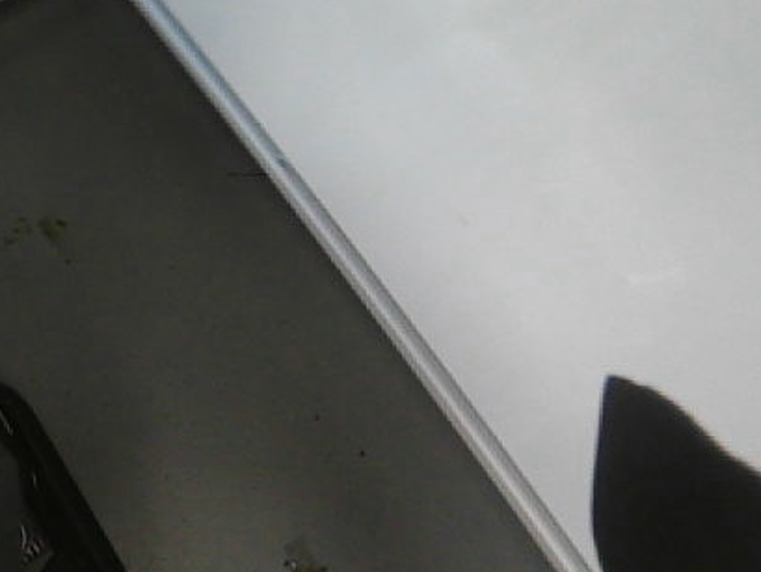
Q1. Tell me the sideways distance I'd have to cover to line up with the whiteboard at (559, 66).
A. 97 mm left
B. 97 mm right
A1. B

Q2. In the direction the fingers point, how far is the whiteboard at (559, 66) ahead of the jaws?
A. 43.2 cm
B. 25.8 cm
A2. B

